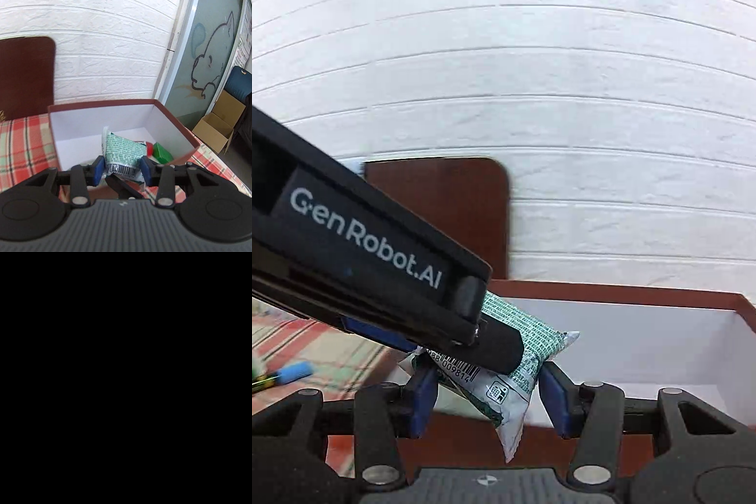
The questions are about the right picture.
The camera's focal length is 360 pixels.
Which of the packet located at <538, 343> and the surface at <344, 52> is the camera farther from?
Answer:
The surface at <344, 52>, it's more distant.
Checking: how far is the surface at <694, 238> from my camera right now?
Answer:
The surface at <694, 238> sits about 49.2 cm away.
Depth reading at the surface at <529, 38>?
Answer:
45.9 cm from the camera.
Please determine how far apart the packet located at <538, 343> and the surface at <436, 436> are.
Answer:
Straight line: 8.5 cm.
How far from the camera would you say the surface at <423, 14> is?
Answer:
Close to 46.1 cm.
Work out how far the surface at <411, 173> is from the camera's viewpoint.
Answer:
49.1 cm from the camera.
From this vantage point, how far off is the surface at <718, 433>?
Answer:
It's about 6.7 cm away.
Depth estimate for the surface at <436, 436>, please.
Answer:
Somewhere near 17.1 cm.
